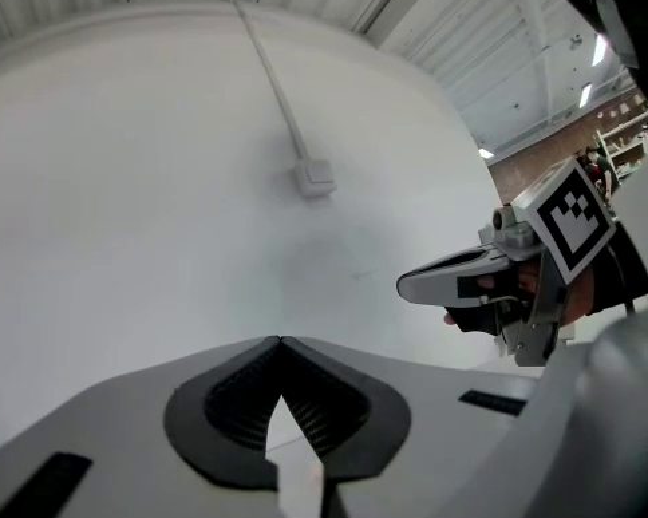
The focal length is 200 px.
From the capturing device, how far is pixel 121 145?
0.259 m

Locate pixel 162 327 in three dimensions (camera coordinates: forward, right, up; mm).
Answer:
(285, -281, -132)

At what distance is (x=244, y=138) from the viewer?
414 mm

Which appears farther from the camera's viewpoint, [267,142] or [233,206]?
[267,142]

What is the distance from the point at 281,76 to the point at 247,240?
0.590 m

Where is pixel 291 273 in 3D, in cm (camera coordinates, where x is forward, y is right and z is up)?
(42.8, -6.9, -3.2)

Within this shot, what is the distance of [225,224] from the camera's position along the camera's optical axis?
1.210 feet

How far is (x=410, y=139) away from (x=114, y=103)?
1091mm

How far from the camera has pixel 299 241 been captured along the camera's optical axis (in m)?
0.448

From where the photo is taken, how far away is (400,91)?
0.944 m

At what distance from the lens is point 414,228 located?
2.242ft

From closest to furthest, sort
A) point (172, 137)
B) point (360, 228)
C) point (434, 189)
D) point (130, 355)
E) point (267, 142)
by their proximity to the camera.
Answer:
point (130, 355) → point (172, 137) → point (267, 142) → point (360, 228) → point (434, 189)

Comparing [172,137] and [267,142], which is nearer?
[172,137]

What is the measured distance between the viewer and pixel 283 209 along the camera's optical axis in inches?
17.30

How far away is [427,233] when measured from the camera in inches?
28.50

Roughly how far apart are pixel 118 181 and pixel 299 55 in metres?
0.824

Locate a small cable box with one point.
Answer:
(317, 177)

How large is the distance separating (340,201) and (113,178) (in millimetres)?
545
